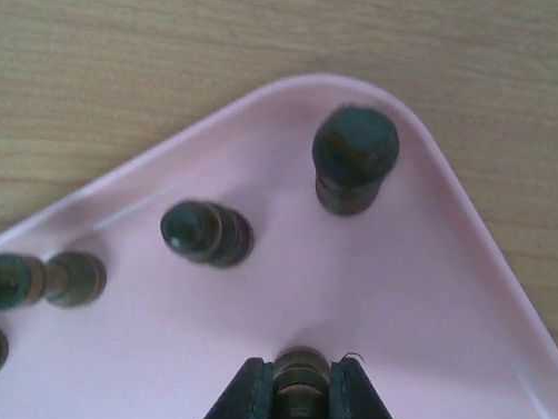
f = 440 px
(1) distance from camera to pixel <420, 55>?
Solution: 129 mm
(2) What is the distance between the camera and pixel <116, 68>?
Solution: 141 mm
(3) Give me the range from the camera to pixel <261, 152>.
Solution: 129 mm
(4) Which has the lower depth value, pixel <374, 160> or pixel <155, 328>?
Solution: pixel <374, 160>
